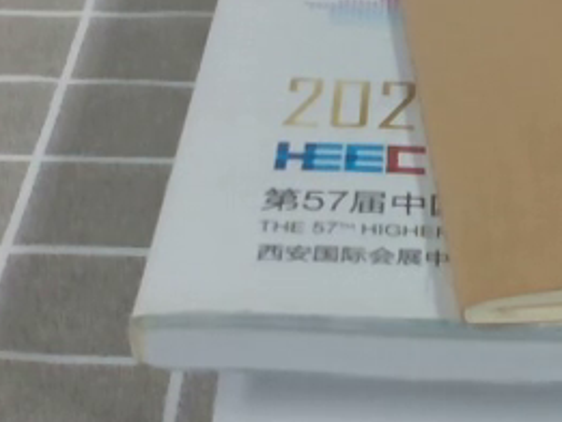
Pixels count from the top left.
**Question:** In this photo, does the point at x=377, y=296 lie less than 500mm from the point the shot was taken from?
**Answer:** Yes

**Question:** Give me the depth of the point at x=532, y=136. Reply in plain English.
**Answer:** The point at x=532, y=136 lies at roughly 276mm from the camera.

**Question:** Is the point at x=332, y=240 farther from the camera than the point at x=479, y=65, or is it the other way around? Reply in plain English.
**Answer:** In this photo, of the point at x=332, y=240 and the point at x=479, y=65, the more distant one is the point at x=479, y=65.

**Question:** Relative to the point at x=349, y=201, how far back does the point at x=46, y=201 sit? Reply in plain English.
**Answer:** The depth gap between the point at x=349, y=201 and the farther point at x=46, y=201 is 86mm.

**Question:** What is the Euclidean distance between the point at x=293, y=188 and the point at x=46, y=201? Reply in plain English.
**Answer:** The segment joining the point at x=293, y=188 and the point at x=46, y=201 has a length of 104mm.

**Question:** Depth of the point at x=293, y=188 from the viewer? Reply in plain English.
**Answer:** From the viewpoint of this photo, the point at x=293, y=188 is 272mm away.

